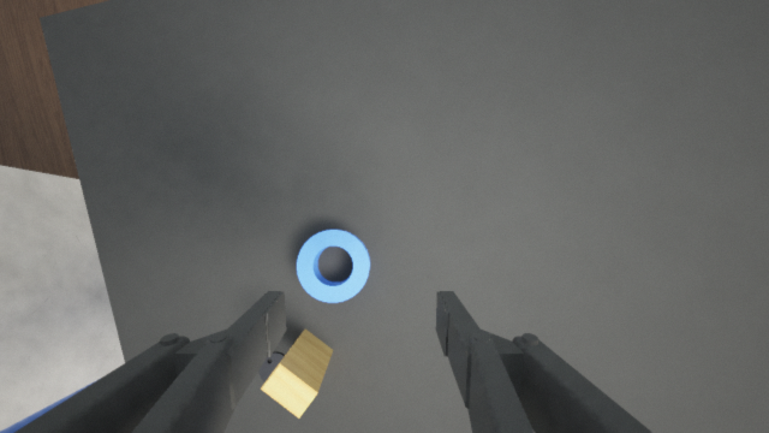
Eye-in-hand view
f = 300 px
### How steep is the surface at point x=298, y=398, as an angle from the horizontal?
0 deg.

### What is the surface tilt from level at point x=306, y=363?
90 deg.

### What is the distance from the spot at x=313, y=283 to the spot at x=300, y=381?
71 mm.

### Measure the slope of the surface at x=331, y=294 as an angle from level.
0 deg.

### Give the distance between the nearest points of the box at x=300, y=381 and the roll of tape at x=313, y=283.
31 mm.

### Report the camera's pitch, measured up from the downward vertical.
3 deg.

